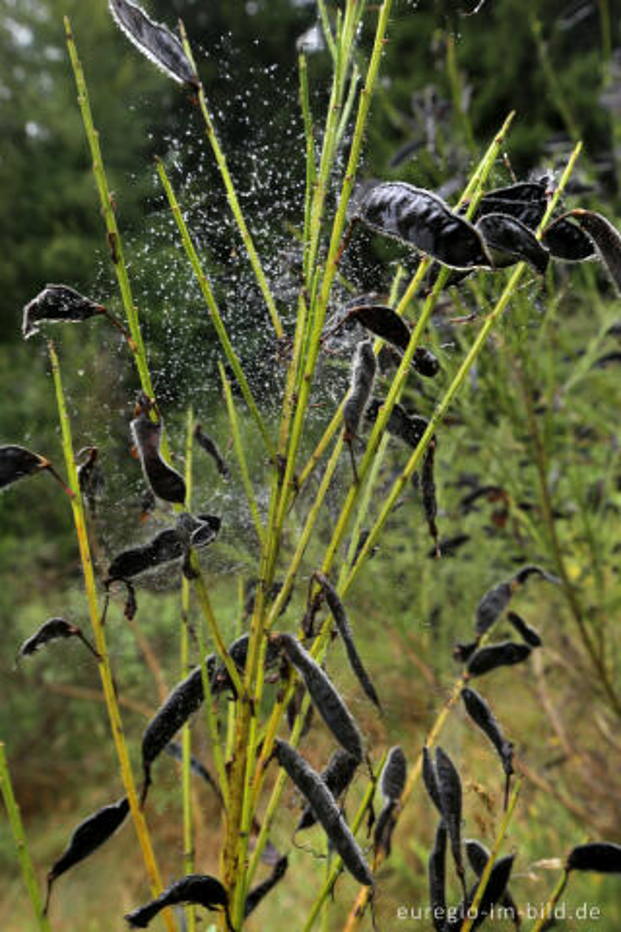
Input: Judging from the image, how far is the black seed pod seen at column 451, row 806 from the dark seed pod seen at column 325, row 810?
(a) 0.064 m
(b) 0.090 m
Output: a
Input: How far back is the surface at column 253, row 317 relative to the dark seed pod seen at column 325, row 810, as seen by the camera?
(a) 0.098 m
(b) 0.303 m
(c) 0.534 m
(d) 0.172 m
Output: a
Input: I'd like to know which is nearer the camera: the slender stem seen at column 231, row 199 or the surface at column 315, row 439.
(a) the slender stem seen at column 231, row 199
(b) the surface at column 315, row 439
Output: a
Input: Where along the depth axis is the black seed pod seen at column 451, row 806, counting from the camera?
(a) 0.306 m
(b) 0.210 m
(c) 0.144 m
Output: a
